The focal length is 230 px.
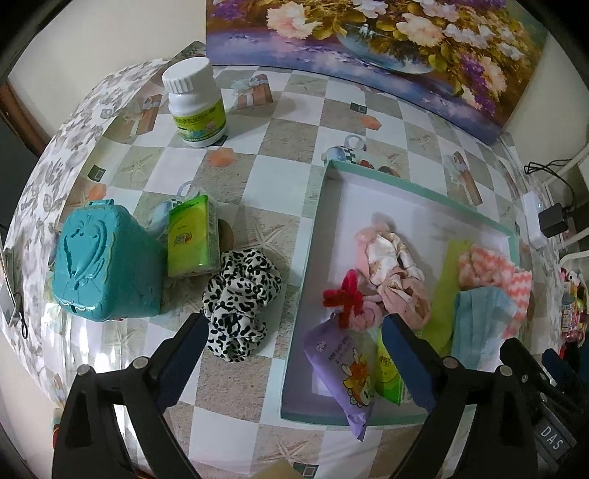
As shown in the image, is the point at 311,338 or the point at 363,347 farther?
the point at 363,347

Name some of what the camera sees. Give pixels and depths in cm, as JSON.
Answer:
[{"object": "green tissue pack", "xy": [387, 372], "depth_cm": 15.2}, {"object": "teal-rimmed tray", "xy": [405, 182], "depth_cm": 20.4}, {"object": "white pill bottle", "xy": [194, 103], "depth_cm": 16.9}, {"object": "teal box", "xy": [99, 261], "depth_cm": 10.4}, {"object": "purple tissue pack", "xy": [342, 375], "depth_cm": 13.4}, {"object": "blue face mask", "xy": [478, 324], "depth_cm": 14.8}]

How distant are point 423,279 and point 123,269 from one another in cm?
22.9

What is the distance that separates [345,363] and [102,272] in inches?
6.81

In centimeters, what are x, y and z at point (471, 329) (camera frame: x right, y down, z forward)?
(16.5, 7.1, 15.2)

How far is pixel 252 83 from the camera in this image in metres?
0.274

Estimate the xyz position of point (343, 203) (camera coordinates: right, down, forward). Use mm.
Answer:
(50, -50, 220)

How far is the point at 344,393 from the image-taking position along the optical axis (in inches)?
5.00

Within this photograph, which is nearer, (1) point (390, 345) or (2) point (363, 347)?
(1) point (390, 345)

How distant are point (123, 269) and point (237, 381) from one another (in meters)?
0.130

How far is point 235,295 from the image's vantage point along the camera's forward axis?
16.0 centimetres

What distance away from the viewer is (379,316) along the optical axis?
0.543ft

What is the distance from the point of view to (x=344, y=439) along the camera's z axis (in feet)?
0.514

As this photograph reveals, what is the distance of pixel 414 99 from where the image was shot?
28.8 centimetres

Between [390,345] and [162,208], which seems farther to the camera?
[162,208]

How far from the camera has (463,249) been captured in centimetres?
21.3

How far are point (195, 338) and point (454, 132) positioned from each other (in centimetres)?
46.6

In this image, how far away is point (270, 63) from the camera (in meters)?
0.285
